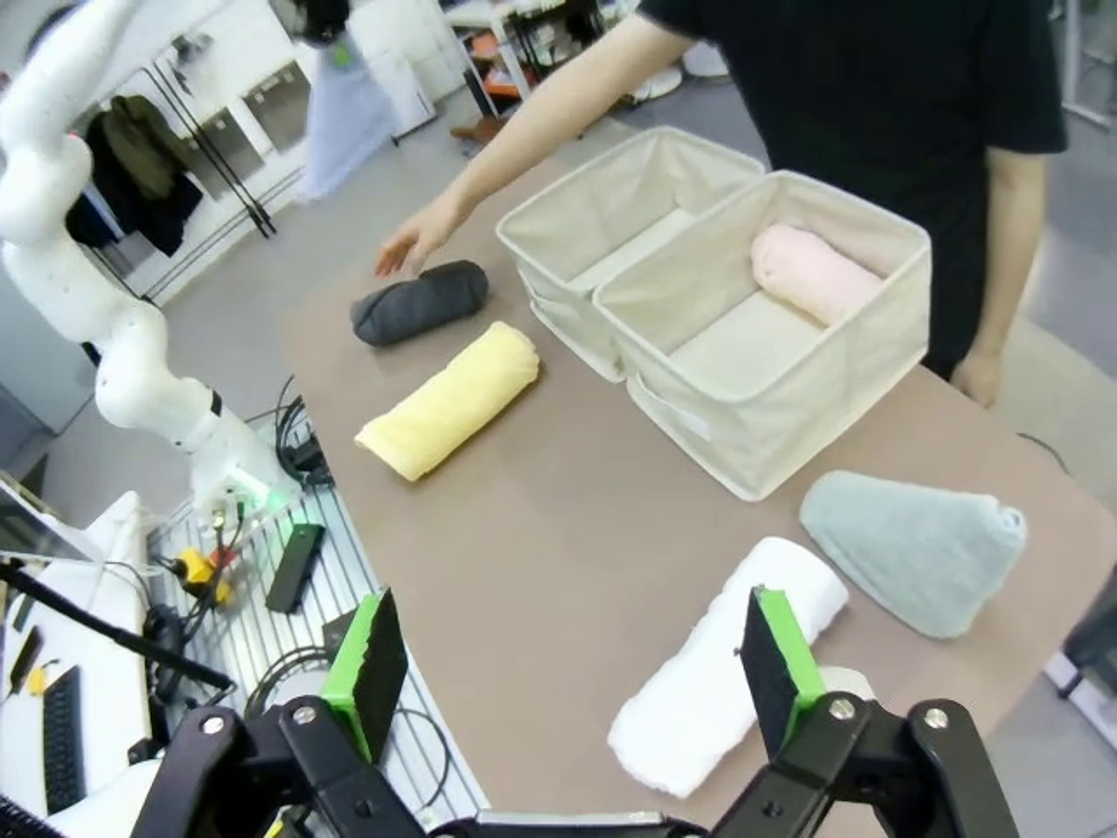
**Is the yellow roll at [452, 398] too wide for the robot's fingers, which open to 4.5 cm?
a) No
b) Yes**
b)

**Would carrying the grey-blue cone to the pink roll at [817, 271] move it farther from the camera or closer to the camera?
a) farther
b) closer**
a)

**With an aperture of 18 cm, is the gripper wide enough for the dark grey rolled towel at [419, 299]?
a) No
b) Yes**
b)

**If the pink roll at [817, 271] were picked up and set down at the yellow roll at [452, 398], which way would it have moved across the image: left or right?
a) right
b) left**
b)

**Which is it in the photo: is the pink roll at [817, 271] up or down from the yellow roll at [452, 398]?
a) down
b) up**
b)

